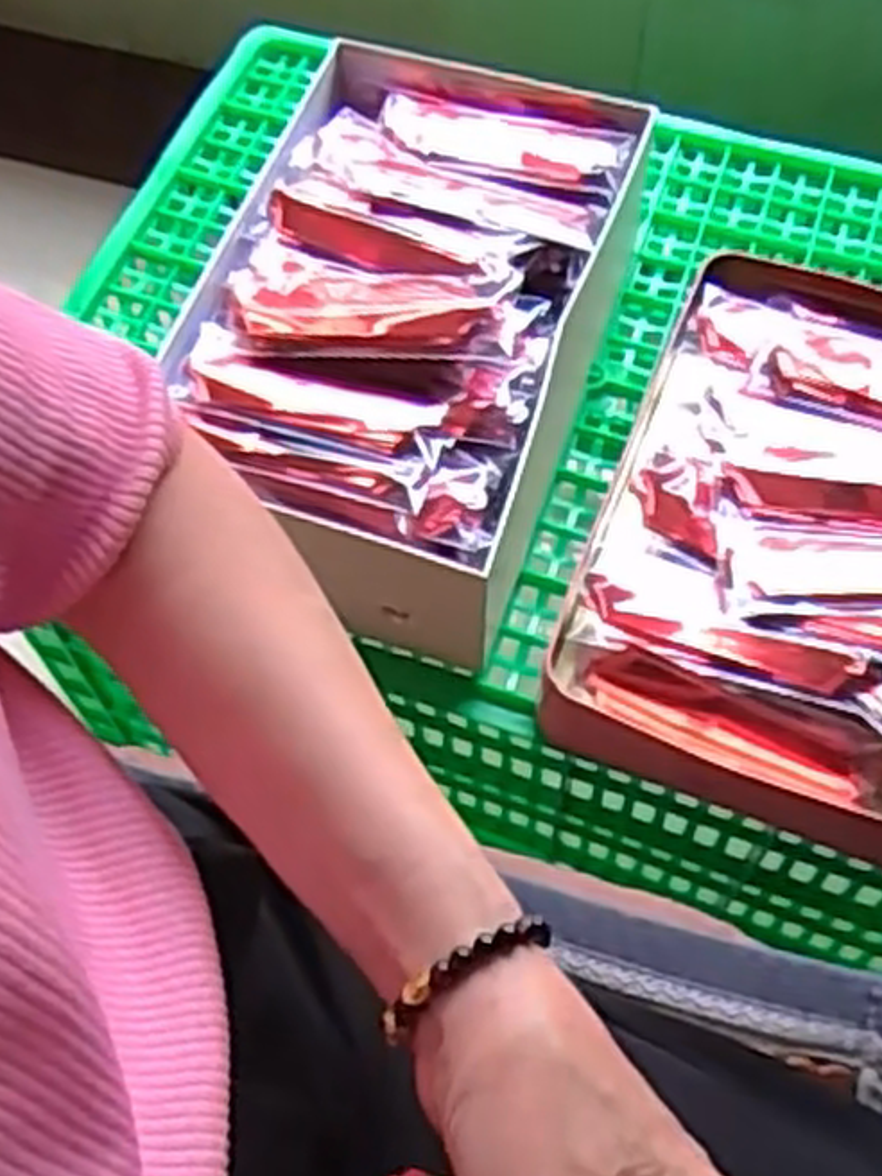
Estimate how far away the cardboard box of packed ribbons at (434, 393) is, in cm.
70.6
